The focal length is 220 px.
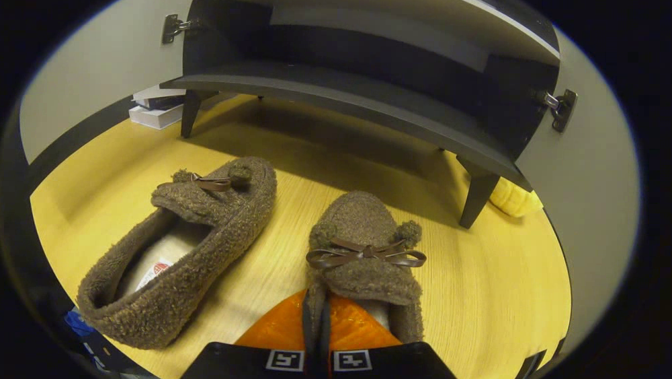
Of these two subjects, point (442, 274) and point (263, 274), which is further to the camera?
point (442, 274)

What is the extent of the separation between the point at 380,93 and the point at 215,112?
329 mm

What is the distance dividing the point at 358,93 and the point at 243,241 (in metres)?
0.206

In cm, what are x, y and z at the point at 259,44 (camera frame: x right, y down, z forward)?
(-15.5, -36.3, 34.3)

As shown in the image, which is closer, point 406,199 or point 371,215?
point 371,215

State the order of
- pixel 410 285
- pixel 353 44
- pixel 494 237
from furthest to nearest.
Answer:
pixel 353 44
pixel 494 237
pixel 410 285

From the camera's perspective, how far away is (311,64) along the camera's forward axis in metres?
0.385

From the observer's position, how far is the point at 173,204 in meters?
0.104

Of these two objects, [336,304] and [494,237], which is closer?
[336,304]

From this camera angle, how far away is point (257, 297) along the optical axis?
0.139 m

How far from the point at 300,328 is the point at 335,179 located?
0.214m

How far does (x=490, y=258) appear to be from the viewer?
0.229 metres

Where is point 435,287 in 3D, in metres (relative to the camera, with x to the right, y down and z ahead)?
(0.106, 0.112, 0.183)

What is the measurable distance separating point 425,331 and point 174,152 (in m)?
0.401

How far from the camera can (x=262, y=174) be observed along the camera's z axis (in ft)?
0.589

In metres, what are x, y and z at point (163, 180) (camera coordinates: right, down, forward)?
(-0.213, -0.017, 0.204)

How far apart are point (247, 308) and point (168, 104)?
0.428 metres

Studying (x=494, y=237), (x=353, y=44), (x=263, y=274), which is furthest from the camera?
(x=353, y=44)

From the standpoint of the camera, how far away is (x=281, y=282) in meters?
0.156

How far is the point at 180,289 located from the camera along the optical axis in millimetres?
85

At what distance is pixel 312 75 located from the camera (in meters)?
0.270

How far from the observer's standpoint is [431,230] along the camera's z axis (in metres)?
0.246

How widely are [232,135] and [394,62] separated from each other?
1.131 ft
